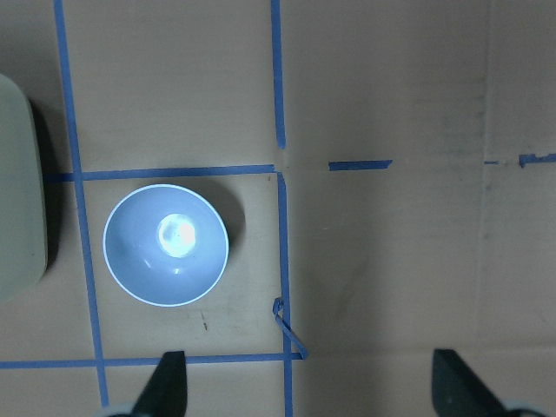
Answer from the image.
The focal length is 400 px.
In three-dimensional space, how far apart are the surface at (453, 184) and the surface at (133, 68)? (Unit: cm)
39.3cm

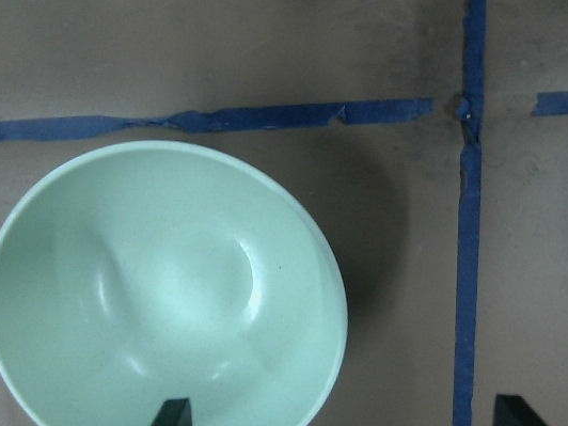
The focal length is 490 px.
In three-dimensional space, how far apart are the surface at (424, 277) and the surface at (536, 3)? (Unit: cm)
12.8cm

